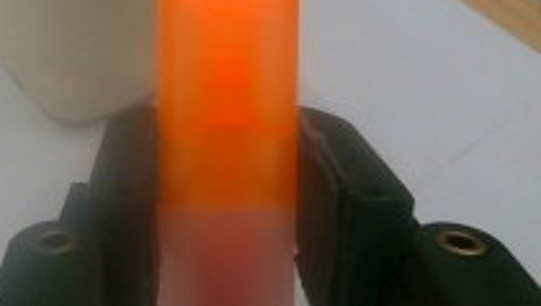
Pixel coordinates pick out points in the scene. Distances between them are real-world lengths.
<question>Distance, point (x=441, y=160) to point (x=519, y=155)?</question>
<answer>44 mm</answer>
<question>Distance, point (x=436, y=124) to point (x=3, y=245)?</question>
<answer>210 mm</answer>
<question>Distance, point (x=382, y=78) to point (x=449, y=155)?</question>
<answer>53 mm</answer>
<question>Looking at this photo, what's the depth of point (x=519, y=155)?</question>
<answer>294 mm</answer>
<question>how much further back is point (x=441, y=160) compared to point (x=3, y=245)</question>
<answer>88 mm</answer>
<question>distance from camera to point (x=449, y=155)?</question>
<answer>281 mm</answer>
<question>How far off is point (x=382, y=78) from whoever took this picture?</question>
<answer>305 mm</answer>
